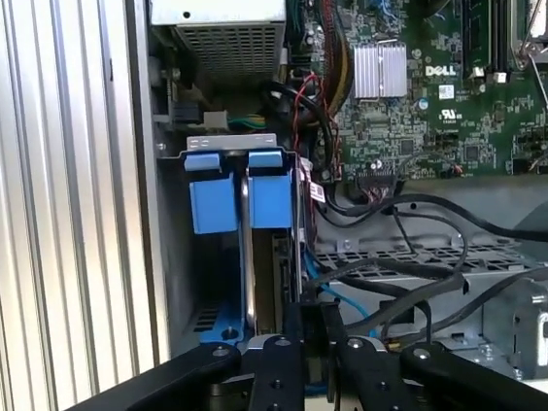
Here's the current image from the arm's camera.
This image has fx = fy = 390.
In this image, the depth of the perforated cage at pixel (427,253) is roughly thirty-two centimetres.
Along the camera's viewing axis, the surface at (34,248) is thirty-four centimetres out.
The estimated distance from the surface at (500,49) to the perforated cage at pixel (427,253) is eighteen centimetres.
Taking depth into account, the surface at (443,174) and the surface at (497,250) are eight centimetres apart.
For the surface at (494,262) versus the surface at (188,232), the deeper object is the surface at (494,262).
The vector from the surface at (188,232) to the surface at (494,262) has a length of twenty-two centimetres.
